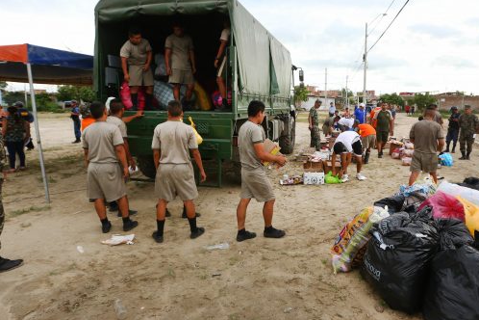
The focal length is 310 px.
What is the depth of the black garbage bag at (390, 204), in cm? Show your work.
Edges: (373, 205), (404, 198)
Actual size ≈ 35.5 cm
Apparent size = √((404 − 373)² + (205 − 198)²) = 32 px
Depth = focal length × actual size ÷ apparent size = 310 × 35.5 ÷ 32 = 343.9 cm
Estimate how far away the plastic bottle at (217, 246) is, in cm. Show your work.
Edges: (205, 248), (229, 245)
Actual size ≈ 26.3 cm
Apparent size = √((229 − 205)² + (248 − 245)²) = 24 px
Depth = focal length × actual size ÷ apparent size = 310 × 26.3 ÷ 24 = 339.7 cm
